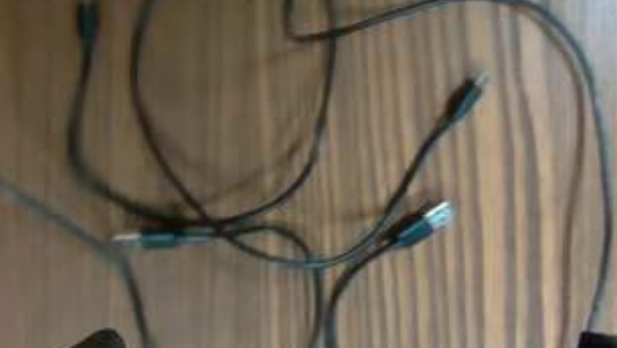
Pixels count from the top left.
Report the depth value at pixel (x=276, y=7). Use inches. 12.7 inches
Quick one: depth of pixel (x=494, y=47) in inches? 12.7 inches
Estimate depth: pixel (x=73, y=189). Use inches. 13.1 inches
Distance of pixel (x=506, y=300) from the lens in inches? 13.2 inches
